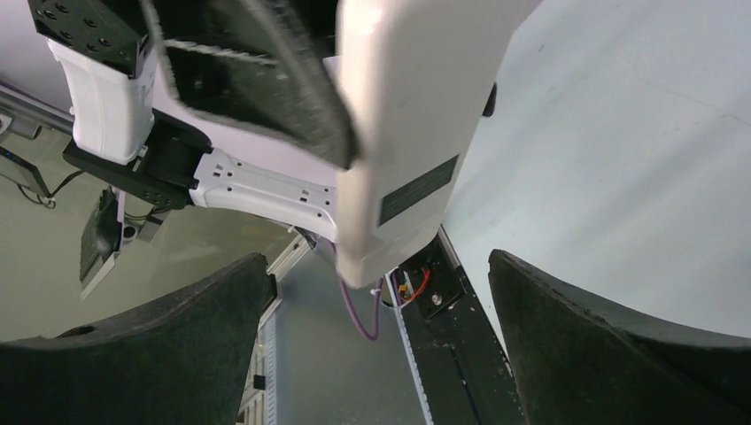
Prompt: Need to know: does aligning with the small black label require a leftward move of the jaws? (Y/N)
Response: N

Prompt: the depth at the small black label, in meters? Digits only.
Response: 0.131

